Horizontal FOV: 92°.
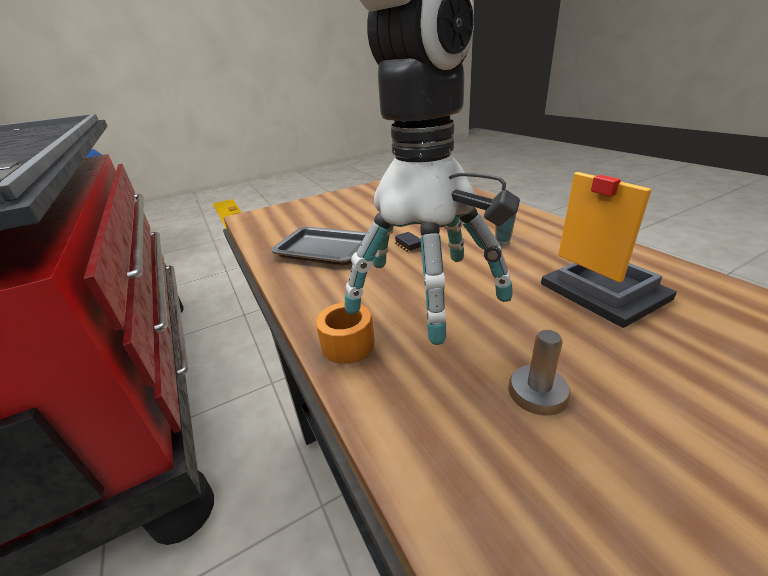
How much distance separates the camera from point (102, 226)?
102.2 cm

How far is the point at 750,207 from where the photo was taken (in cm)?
274.4

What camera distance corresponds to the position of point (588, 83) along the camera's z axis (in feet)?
19.32

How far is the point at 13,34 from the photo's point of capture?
3045mm

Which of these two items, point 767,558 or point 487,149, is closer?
point 767,558

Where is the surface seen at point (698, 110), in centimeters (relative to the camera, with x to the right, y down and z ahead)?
(403.6, -227.8, 479.5)

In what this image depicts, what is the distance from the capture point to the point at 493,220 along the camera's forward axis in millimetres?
319

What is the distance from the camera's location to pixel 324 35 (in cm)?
413.3

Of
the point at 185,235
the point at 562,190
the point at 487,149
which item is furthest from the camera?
the point at 487,149

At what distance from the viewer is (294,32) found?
13.070 ft

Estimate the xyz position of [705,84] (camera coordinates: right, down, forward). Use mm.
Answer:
(4004, -2535, 4654)

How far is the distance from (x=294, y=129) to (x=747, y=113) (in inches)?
210.38

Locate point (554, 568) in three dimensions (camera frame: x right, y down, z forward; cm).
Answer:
(12.0, 19.7, 26.2)

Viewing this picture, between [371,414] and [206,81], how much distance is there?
4.46 m

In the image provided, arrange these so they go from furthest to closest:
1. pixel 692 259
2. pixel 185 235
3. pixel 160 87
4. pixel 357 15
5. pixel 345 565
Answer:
pixel 357 15
pixel 160 87
pixel 185 235
pixel 692 259
pixel 345 565

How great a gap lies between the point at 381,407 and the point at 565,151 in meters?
4.94

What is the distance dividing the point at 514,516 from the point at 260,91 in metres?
4.66

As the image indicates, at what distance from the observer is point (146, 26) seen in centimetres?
340.7

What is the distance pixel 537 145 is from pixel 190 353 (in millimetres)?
4709

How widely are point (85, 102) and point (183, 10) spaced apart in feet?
4.08

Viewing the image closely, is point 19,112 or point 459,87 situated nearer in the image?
point 459,87

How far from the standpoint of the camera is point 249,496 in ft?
3.92

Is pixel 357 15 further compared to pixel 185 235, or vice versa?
pixel 357 15
